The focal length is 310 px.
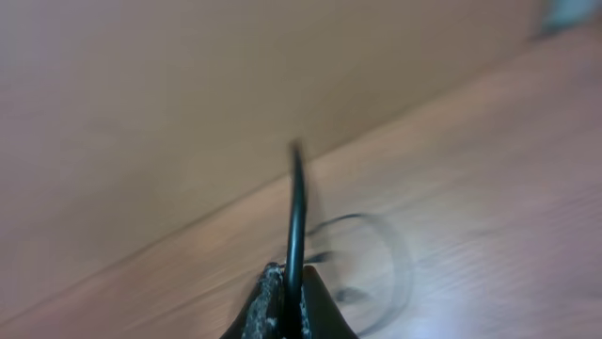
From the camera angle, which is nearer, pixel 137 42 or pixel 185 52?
pixel 137 42

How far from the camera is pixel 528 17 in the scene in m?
0.51

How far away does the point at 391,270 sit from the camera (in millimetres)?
467

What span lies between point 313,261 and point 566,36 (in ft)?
1.94

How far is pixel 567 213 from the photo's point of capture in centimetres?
40.8

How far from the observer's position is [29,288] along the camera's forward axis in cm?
70.5

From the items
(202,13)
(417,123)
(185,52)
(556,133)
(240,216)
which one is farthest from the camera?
(240,216)

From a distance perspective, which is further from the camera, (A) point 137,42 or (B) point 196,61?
(B) point 196,61

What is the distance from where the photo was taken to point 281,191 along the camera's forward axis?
24.65 inches

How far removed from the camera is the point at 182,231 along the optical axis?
688 mm

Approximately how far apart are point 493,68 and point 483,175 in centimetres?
22.4

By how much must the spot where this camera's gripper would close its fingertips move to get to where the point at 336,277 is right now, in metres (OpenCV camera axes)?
(0.062, 0.143, 0.402)

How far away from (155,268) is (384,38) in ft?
2.12

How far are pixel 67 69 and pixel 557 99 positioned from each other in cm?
71.0

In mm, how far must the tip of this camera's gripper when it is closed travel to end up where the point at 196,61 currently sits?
388

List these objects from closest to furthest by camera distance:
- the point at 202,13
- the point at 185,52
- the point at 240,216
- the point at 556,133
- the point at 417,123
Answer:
the point at 202,13 → the point at 185,52 → the point at 556,133 → the point at 417,123 → the point at 240,216

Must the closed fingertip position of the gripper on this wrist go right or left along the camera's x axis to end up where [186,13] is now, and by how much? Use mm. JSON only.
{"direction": "left", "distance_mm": 133}

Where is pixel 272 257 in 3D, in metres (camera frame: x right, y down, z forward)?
(-0.048, 0.165, 0.563)

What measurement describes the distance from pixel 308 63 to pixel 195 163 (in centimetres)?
26.6

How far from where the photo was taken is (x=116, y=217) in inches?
23.71

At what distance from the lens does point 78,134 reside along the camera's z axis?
443 millimetres

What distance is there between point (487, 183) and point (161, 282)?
2.127 feet

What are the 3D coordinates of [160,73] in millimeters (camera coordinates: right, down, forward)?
(-186, -127, 410)

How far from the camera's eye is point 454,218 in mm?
464

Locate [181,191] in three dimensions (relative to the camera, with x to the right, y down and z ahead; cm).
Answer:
(-22.9, 4.6, 59.7)

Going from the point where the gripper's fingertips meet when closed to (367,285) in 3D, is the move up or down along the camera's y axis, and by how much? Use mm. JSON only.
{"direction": "down", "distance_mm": 147}

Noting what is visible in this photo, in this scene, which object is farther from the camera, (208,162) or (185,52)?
(208,162)
